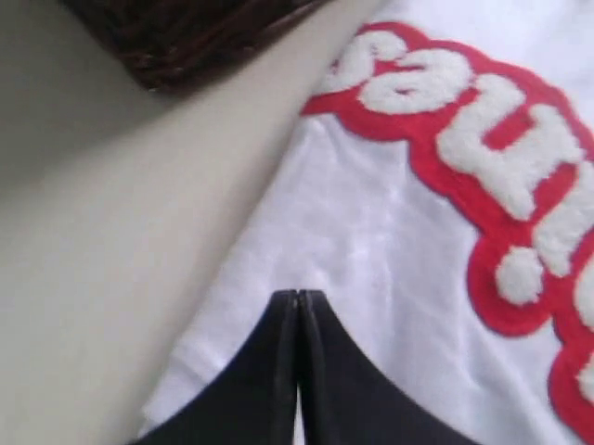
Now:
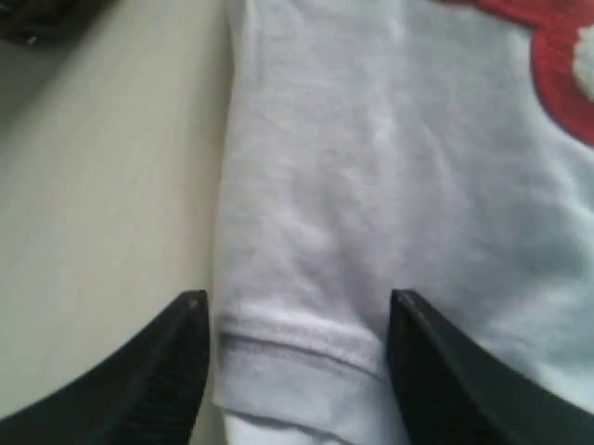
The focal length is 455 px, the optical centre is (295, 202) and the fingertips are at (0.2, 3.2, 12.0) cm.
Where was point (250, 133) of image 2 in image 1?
[266, 220]
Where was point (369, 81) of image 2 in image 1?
[361, 218]
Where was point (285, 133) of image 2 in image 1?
[289, 229]
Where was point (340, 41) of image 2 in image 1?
[353, 184]
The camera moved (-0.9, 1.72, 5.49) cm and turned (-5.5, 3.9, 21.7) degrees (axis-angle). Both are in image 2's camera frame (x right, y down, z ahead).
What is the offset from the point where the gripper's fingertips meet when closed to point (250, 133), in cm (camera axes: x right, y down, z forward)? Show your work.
In image 1: (266, 220)
Lens distortion: small
Without the rotation = (266, 220) rotated by (5.5, -3.9, -21.7) degrees = (236, 193)
Disparity in y = 193 − 133 = 60 px
Pixels from centre = 193 − 202 = -9 px
Depth = (focal length × move down − pixels from centre × move ahead) ÷ disparity = (455 × 1.72 − (-9) × 5.49) ÷ 60 = (782.6 − (-49.41)) ÷ 60 = 832.01 ÷ 60 = 13.9 cm
Right of the camera = (x − centre x) × depth ÷ focal length = (250 − 295) × 13.9 ÷ 455 = -1.4 cm
Down from the camera = (y − centre y) × depth ÷ focal length = (133 − 202) × 13.9 ÷ 455 = -2.1 cm
From the fingertips = (right, down, depth) − fingertips = (-1.4, -2.1, 13.9) − (0.2, 3.2, 12.0) = (-1.6, -5.3, 1.9) cm
If I closed now, would that point be between the fingertips? no
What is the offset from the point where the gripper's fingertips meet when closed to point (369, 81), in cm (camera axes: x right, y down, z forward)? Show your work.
In image 1: (361, 218)
Lens distortion: small
Without the rotation = (361, 218) rotated by (5.5, -3.9, -21.7) degrees = (324, 156)
Disparity in y = 156 − 81 = 75 px
Pixels from centre = 156 − 202 = -46 px
Depth = (focal length × move down − pixels from centre × move ahead) ÷ disparity = (455 × 1.72 − (-46) × 5.49) ÷ 75 = (782.6 − (-252.54)) ÷ 75 = 1035.14 ÷ 75 = 13.8 cm
Right of the camera = (x − centre x) × depth ÷ focal length = (369 − 295) × 13.8 ÷ 455 = 2.2 cm
Down from the camera = (y − centre y) × depth ÷ focal length = (81 − 202) × 13.8 ÷ 455 = -3.7 cm
From the fingertips = (right, down, depth) − fingertips = (2.2, -3.7, 13.8) − (0.2, 3.2, 12.0) = (2.0, -6.9, 1.8) cm
If I closed now, would that point be between the fingertips? no
